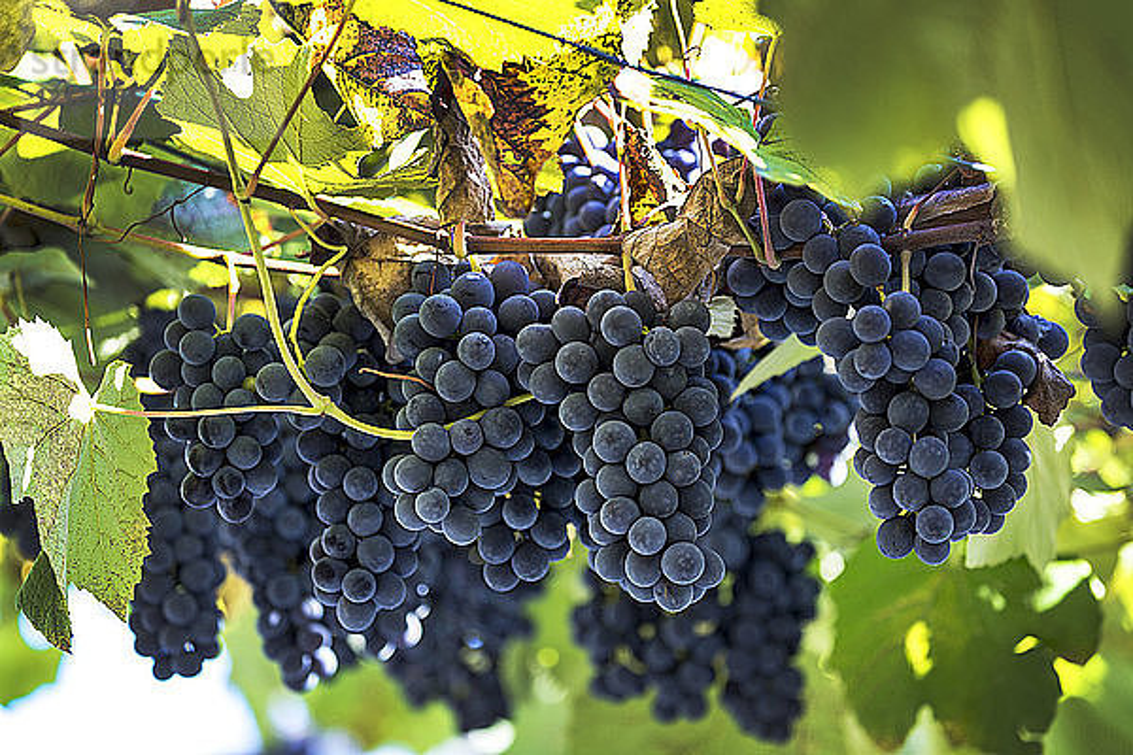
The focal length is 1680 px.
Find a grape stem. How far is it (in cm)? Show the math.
Pixel: (204, 412)
Endpoints: (95, 410), (318, 410)
Apparent size = 318 - 95 = 223 px
Actual size ≈ 8.8 cm
Depth = focal length · actual size / apparent size = 1680 · 8.8 / 223 = 66.3 cm
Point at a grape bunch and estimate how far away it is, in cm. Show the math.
Pixel: (911, 359)
Endpoints: (805, 189), (1001, 525)
Apparent size = √((1001 - 805)² + (525 - 189)²) = 389 px
Actual size ≈ 14.9 cm
Depth = focal length · actual size / apparent size = 1680 · 14.9 / 389 = 64.3 cm
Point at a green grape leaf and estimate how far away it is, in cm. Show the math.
Pixel: (729, 131)
Endpoints: (625, 74), (850, 199)
Apparent size = √((850 - 625)² + (199 - 74)²) = 257 px
Actual size ≈ 9.7 cm
Depth = focal length · actual size / apparent size = 1680 · 9.7 / 257 = 63.4 cm
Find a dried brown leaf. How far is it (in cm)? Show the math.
Pixel: (457, 163)
Endpoints: (440, 72), (469, 221)
Apparent size = √((469 - 440)² + (221 - 72)²) = 152 px
Actual size ≈ 6.4 cm
Depth = focal length · actual size / apparent size = 1680 · 6.4 / 152 = 70.7 cm
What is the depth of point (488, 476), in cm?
63.8
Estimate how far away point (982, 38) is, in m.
0.452
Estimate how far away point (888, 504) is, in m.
0.642
